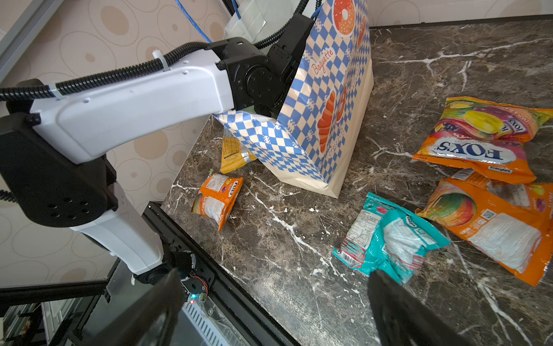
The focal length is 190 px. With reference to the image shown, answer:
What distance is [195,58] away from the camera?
0.220 metres

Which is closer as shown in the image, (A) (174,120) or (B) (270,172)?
(A) (174,120)

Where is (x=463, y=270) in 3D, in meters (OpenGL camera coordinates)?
(0.289, -0.141, -0.295)

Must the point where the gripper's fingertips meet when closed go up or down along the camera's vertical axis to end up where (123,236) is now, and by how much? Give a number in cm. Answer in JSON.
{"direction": "down", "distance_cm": 4.5}

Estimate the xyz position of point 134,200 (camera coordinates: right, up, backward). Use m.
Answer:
(-0.485, -0.093, -0.665)

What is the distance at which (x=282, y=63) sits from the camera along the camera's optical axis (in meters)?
0.243

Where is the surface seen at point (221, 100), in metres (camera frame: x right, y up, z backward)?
(-0.063, 0.078, -0.227)

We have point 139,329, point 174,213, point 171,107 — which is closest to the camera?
point 139,329

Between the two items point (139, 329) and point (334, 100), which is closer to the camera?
point (139, 329)

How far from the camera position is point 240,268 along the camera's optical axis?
18.10 inches

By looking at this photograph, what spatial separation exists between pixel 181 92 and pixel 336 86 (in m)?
0.185

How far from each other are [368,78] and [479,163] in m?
0.224

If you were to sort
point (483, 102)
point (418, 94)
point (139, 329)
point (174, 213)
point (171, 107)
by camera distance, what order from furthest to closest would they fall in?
1. point (174, 213)
2. point (418, 94)
3. point (483, 102)
4. point (171, 107)
5. point (139, 329)

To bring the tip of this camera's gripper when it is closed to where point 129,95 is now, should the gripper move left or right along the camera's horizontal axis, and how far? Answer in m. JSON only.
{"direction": "left", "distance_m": 0.140}

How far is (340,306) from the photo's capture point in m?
0.348

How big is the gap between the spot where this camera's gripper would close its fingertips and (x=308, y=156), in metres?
0.170

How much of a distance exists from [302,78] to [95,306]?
91.2cm

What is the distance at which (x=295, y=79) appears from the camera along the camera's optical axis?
0.201 meters

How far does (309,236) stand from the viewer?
0.413 m

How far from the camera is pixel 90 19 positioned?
1.538ft

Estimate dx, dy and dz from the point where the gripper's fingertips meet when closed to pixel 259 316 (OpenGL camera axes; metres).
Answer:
(-0.034, -0.232, -0.308)

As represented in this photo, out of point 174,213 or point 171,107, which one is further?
point 174,213

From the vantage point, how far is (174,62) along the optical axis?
215 mm

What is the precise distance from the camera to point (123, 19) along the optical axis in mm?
514

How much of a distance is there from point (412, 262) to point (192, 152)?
0.674 m

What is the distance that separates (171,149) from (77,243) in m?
0.373

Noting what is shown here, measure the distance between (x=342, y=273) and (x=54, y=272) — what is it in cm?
79.2
